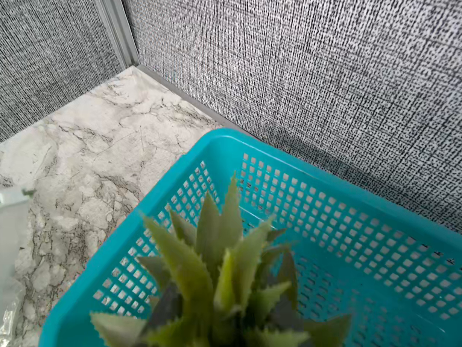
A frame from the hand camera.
the teal basket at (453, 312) sideways distance from gripper: Right: 226 millimetres
Image-frame vertical shift to point the jaws at the teal basket: Down
end effector to the teal basket axial: 94 millimetres
